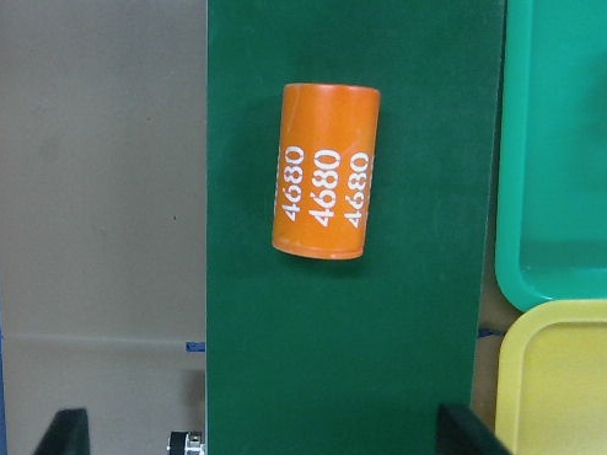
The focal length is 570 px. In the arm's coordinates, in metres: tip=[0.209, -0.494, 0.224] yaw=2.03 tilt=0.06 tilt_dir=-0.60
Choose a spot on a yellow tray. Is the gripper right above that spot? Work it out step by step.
Yellow tray: at (552, 397)
Spot straight below the gripper: (255, 287)
Offset right in the image: about 0.200 m
Offset up in the image: about -0.096 m
Image right, in the arm's axes = (cos(yaw), sin(yaw)) = (cos(2.03), sin(2.03)) = (-0.443, 0.896)
Image up, in the arm's axes = (-sin(yaw), cos(yaw)) = (-0.896, -0.443)
Move = offset right * image right + offset up * image up = 0.200 * (-0.443, 0.896) + (-0.096) * (-0.896, -0.443) = (-0.003, 0.222) m
New position = tip + move = (0.209, -0.494) + (-0.003, 0.222) = (0.206, -0.272) m
Length of the move = sqrt((-0.003)^2 + 0.222^2) = 0.222 m
Lined up (within 0.02 m)? 0.222 >= 0.02, so no
